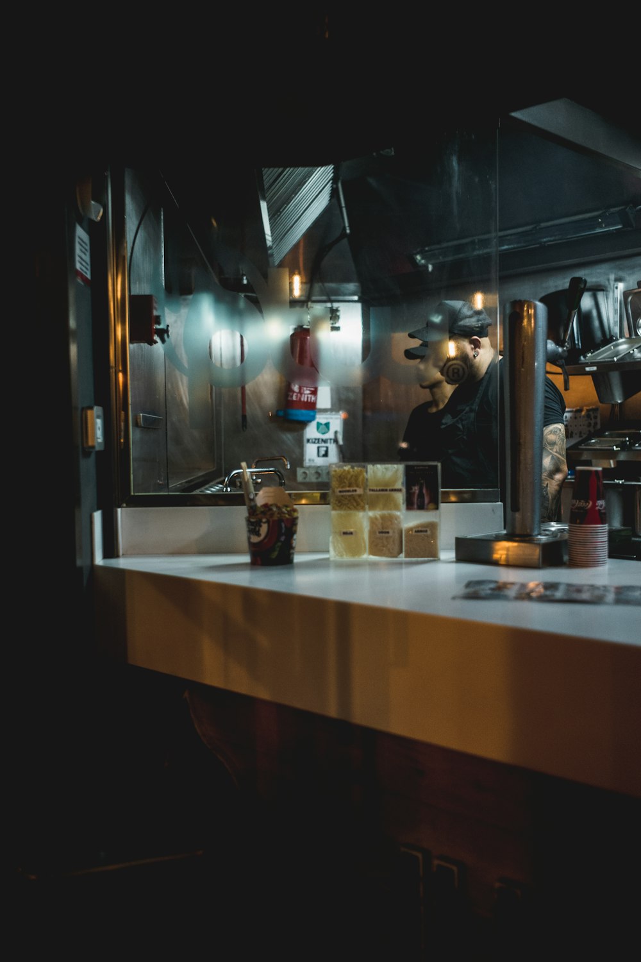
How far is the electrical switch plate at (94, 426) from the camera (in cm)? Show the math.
Edges: (92, 406), (94, 452)
Actual size ≈ 10.2 cm
Size in pixels = sqrt((94 - 92)^2 + (452 - 406)^2) = 46 px
Focal length ≈ 640 px
Distance = focal length * actual size / size in pixels = 640 * 10.2 / 46 = 141.9 cm
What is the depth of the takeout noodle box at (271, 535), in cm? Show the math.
Edges: (271, 504), (271, 566)
Actual size ≈ 13.8 cm
Size in pixels = 566 - 504 = 62 px
Distance = focal length * actual size / size in pixels = 640 * 13.8 / 62 = 142.5 cm
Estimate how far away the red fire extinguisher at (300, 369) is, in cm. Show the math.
Edges: (307, 326), (298, 423)
Actual size ≈ 34.2 cm
Size in pixels = sqrt((307 - 298)^2 + (423 - 326)^2) = 97 px
Distance = focal length * actual size / size in pixels = 640 * 34.2 / 97 = 225.6 cm
